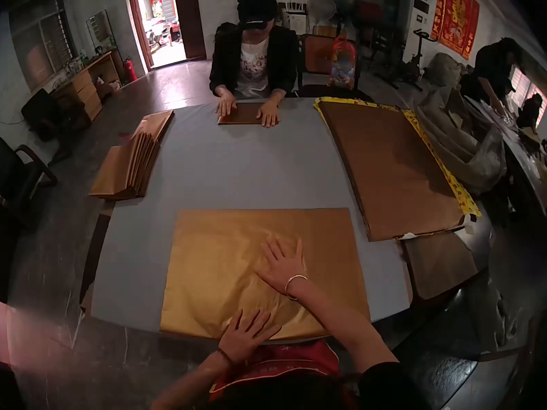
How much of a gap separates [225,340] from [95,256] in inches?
18.96

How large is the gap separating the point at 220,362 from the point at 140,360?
0.824 metres

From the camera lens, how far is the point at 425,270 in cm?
50.0

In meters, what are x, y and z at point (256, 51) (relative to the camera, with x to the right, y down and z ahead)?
(-0.068, -0.731, 0.803)

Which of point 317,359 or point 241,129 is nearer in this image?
point 317,359

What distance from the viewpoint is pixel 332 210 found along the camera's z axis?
0.600 meters

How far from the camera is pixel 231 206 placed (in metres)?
0.598

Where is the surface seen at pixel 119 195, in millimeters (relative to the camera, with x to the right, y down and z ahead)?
(-491, -33, 541)

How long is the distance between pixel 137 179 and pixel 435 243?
3.293ft

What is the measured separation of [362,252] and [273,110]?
2.161ft

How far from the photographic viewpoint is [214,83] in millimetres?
924

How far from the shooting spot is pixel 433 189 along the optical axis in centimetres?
65.0

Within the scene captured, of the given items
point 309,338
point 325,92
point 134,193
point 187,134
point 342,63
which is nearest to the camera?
point 309,338

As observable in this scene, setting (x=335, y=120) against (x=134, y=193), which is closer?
(x=134, y=193)

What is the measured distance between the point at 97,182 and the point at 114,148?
0.159 m

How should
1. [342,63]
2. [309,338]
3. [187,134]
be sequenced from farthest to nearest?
[342,63], [187,134], [309,338]

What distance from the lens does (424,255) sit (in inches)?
20.57

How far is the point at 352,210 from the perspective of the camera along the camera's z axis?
60.0cm

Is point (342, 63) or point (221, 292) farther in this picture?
point (342, 63)

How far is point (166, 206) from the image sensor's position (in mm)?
577

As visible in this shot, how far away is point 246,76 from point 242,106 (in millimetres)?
228

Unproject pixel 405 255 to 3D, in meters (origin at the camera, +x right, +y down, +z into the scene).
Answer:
(0.391, 0.146, 0.521)

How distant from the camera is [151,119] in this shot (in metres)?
0.805
